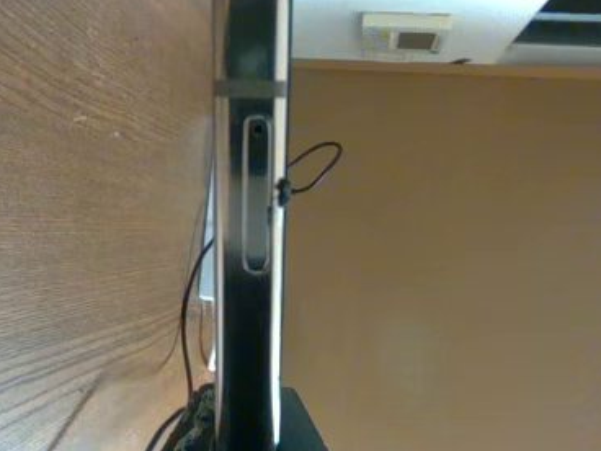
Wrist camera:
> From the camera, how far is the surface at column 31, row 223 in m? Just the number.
0.271
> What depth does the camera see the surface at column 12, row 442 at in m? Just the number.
0.272
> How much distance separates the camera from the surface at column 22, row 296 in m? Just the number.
0.269
